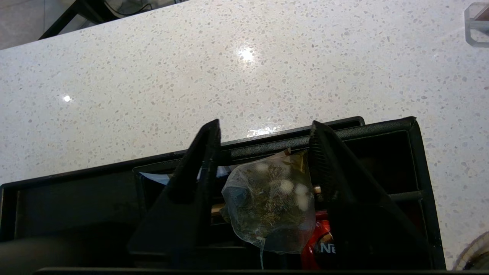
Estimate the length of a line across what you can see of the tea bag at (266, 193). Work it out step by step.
Physical size ~ 4.6 cm
Opposite edges: (262, 158), (273, 252)
Size in the image = sqrt((273 - 262)**2 + (252 - 158)**2) = 95 px
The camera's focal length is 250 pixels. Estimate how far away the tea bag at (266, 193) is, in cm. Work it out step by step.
Depth = focal length * physical size / size in the image = 250 * 4.6 / 95 = 12.1 cm
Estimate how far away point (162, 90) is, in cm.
27.5
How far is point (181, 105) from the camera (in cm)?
26.7
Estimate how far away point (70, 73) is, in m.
0.295
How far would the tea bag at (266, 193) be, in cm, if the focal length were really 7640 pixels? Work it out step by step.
Depth = focal length * physical size / size in the image = 7640 * 4.6 / 95 = 369.9 cm
